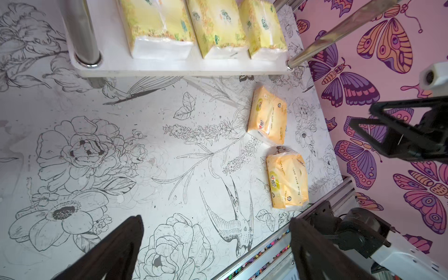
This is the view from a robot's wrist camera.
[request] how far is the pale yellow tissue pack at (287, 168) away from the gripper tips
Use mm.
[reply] About 340 mm from the pale yellow tissue pack at (287, 168).
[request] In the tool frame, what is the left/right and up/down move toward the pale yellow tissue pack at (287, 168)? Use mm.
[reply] The alignment correction needed for the pale yellow tissue pack at (287, 168) in the end effector's frame is 174 mm right and 151 mm down.
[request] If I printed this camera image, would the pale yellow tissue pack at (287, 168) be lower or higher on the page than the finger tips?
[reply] In the camera image, the pale yellow tissue pack at (287, 168) appears higher than the finger tips.
